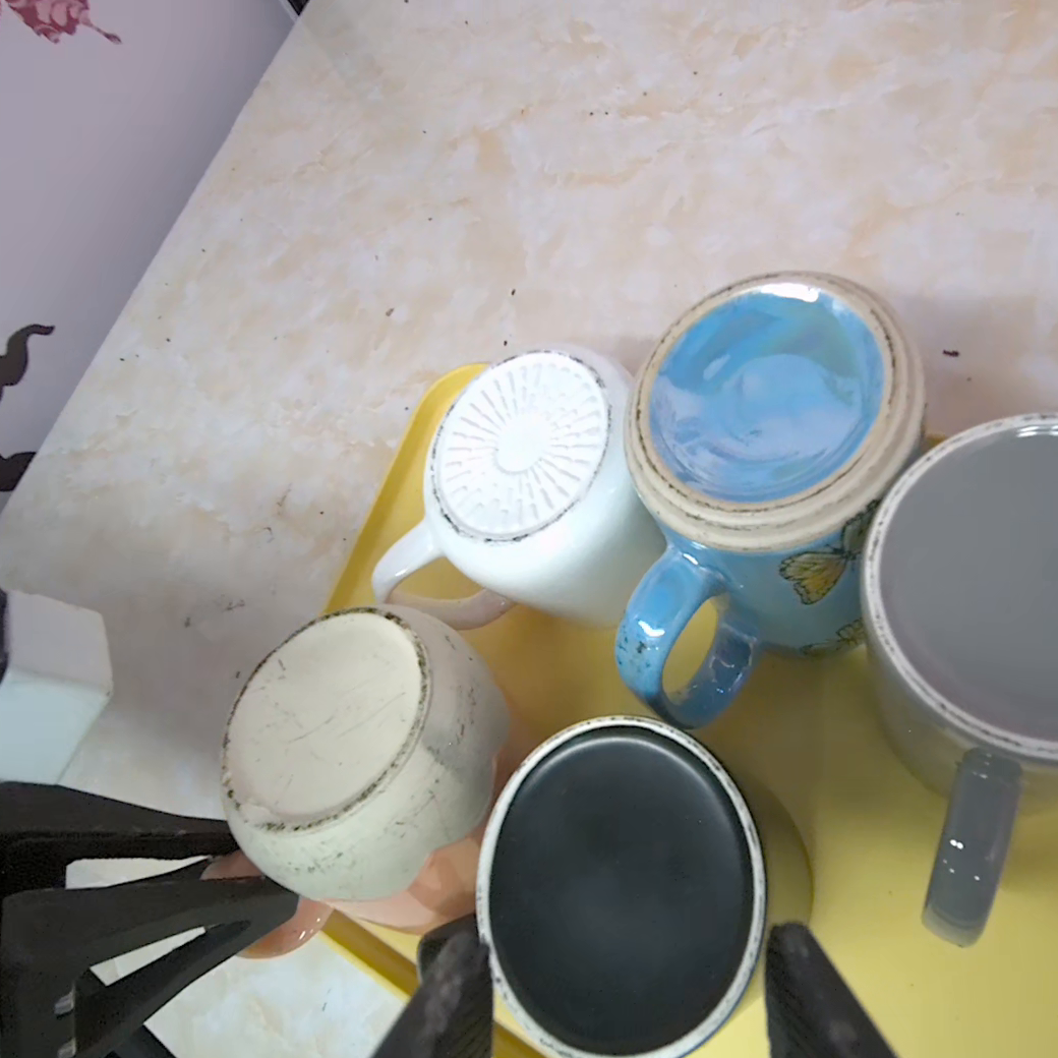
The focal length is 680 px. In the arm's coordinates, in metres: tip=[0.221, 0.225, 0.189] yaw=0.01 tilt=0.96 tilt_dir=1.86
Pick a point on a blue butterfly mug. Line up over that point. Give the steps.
Blue butterfly mug: at (777, 404)
Going straight down, the gripper lands at: (741, 944)
Error right in the picture ≈ 0.025 m
Error up in the picture ≈ 0.124 m
Picture right, in the arm's axes = (cos(yaw), sin(yaw)) = (cos(0.01), sin(0.01)) = (1.000, 0.010)
Picture up, in the arm's axes = (-sin(yaw), cos(yaw)) = (-0.010, 1.000)
Move = error right × picture right + error up × picture up = 0.025 × (1.000, 0.010) + 0.124 × (-0.010, 1.000) = (0.024, 0.124) m
New position = tip + move = (0.221, 0.225) + (0.024, 0.124) = (0.245, 0.349) m
Length of the move = √(0.024² + 0.124²) = 0.126 m
Lined up before moving (within 0.02 m)? 0.126 ≥ 0.02, so no
